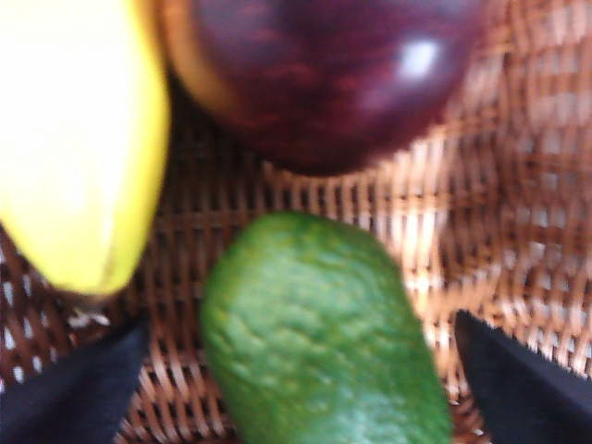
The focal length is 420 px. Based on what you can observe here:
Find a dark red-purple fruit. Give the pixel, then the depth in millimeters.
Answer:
(325, 80), 72 millimeters

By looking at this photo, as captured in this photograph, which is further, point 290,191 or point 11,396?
point 290,191

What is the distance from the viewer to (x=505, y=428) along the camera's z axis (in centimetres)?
9.6

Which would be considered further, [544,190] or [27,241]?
[544,190]

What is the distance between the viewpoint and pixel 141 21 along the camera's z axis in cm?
8.9

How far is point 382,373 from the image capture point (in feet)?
0.291

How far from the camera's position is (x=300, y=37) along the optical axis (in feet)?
0.226

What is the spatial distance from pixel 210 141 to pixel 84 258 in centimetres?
5.0

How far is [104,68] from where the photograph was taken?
86 mm

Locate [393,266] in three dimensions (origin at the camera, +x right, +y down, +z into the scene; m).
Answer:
(0.022, 0.011, 0.102)

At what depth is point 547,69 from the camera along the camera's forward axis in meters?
0.116

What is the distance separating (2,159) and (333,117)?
0.068 meters

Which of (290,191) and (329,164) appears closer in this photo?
(329,164)

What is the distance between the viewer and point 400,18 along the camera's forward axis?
7.0 centimetres

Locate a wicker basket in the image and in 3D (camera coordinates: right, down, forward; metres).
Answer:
(481,185), at (0.058, -0.012, 0.138)

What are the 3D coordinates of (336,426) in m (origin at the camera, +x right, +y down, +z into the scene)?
(0.007, 0.041, 0.085)

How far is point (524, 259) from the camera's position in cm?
13.1

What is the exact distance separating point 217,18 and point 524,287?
0.386ft

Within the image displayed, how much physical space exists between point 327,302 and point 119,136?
2.20 inches

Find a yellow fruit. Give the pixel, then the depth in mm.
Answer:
(78,140), 87 mm
